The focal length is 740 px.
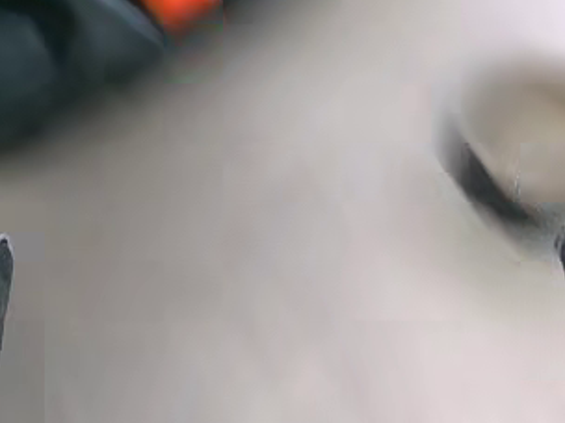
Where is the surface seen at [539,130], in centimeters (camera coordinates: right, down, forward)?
(7.1, -2.3, 20.9)

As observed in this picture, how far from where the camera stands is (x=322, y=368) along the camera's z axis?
18.1cm

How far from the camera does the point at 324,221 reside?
198 millimetres

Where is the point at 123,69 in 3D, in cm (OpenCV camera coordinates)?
(-4.7, -4.3, 21.5)

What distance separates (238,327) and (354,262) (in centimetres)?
3.4

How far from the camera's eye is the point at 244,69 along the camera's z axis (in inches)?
8.60

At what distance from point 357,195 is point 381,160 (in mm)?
13

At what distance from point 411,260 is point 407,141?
36 millimetres

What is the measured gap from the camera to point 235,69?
218 millimetres

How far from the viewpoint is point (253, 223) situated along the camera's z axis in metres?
0.197

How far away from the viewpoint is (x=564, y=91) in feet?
0.706

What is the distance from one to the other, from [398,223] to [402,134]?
0.028 metres

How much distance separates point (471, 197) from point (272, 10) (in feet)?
0.277

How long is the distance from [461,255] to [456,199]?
16mm

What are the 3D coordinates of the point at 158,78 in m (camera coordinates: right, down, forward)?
(-0.037, -0.040, 0.216)

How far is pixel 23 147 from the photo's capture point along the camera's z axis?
205 millimetres

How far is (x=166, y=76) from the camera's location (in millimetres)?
217

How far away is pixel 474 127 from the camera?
0.210m
